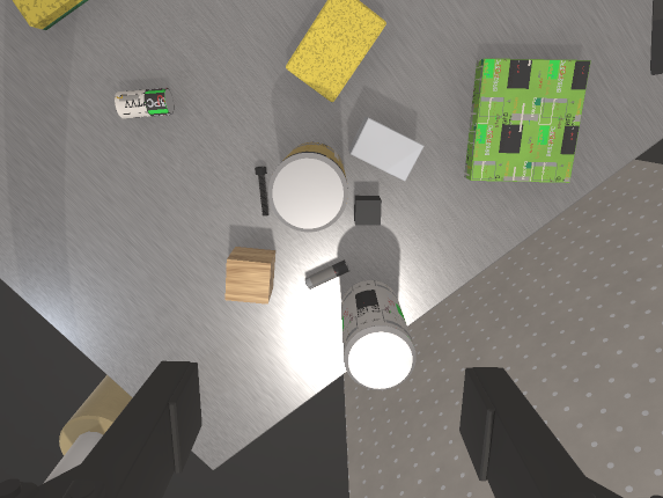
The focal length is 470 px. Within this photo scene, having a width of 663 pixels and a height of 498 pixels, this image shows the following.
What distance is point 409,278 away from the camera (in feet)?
1.738

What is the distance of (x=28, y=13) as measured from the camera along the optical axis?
0.425 m

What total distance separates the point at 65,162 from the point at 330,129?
28.6 cm

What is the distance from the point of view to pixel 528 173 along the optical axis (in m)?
0.470

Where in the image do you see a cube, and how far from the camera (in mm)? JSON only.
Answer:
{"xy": [250, 275], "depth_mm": 480}

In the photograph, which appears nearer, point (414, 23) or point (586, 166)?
point (414, 23)

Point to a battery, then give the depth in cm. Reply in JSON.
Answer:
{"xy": [326, 275], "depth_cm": 51.4}

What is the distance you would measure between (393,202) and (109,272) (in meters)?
0.332

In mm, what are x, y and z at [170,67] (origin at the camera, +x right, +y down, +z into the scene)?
(-162, -182, 463)

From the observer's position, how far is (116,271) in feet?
1.729

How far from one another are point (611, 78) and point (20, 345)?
158.7 cm

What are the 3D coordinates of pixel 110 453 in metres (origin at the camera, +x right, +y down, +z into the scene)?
(-0.050, 0.047, 0.105)

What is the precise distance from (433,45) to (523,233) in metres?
0.220

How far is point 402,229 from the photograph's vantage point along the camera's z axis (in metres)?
0.513

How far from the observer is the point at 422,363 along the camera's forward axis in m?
1.043

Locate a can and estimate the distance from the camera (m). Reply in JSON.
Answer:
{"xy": [309, 188], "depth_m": 0.377}

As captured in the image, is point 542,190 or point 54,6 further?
point 542,190

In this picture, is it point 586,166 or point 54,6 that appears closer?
point 54,6

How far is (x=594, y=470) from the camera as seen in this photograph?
0.596 m

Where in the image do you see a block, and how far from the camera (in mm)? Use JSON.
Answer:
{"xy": [385, 148], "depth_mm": 439}

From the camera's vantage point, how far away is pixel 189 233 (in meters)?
0.514

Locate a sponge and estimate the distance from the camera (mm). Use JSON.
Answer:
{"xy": [336, 44], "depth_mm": 431}

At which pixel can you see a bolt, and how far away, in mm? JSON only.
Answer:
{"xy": [263, 189], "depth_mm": 490}
